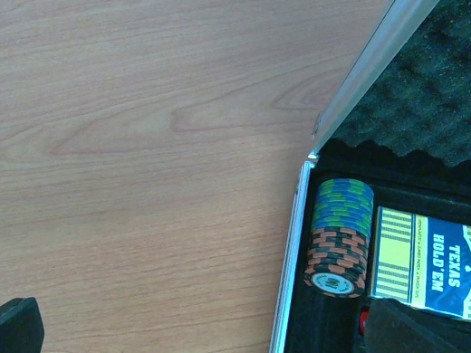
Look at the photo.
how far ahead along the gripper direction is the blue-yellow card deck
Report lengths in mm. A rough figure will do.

approx. 125 millimeters

